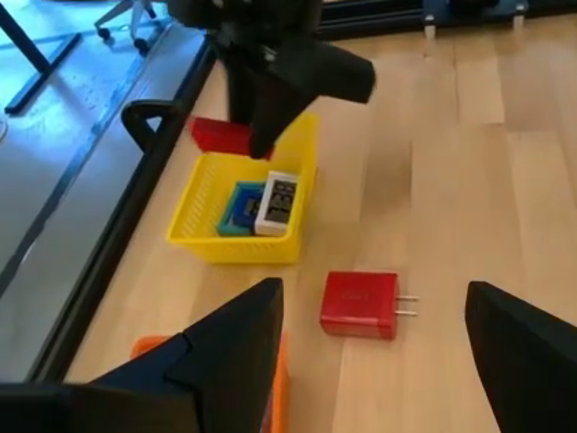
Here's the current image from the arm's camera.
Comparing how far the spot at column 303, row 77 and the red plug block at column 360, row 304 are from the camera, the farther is the red plug block at column 360, row 304.
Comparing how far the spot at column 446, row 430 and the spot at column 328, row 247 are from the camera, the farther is the spot at column 328, row 247.
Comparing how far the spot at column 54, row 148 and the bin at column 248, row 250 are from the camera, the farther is the spot at column 54, row 148.
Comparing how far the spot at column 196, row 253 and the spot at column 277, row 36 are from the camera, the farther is the spot at column 196, row 253.
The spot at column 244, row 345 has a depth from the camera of eight centimetres.
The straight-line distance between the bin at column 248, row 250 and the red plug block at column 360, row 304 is eleven centimetres.
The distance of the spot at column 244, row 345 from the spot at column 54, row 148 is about two hundred forty-seven centimetres.
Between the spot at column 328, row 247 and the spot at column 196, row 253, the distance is twelve centimetres.
